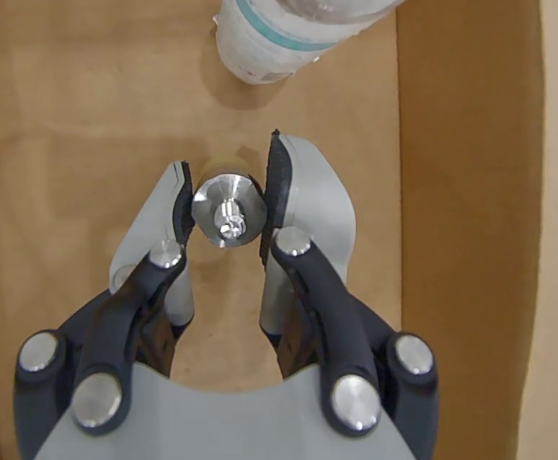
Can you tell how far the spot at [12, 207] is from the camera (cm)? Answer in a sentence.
The camera is separated from the spot at [12, 207] by 13.9 cm.
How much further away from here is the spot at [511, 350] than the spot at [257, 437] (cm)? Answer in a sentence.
The camera's distance to the spot at [511, 350] is greater than its distance to the spot at [257, 437] by 7.6 cm.
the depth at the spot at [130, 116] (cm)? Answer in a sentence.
The camera sees the spot at [130, 116] at a depth of 14.0 cm.
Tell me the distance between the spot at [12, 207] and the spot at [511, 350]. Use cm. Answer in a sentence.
The Euclidean distance from the spot at [12, 207] to the spot at [511, 350] measures 20.6 cm.
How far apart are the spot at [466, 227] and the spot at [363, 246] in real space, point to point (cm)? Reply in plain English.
Straight-line distance, the spot at [466, 227] to the spot at [363, 246]: 5.0 cm.
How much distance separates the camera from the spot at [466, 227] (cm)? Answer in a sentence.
In camera coordinates, the spot at [466, 227] has a depth of 14.4 cm.
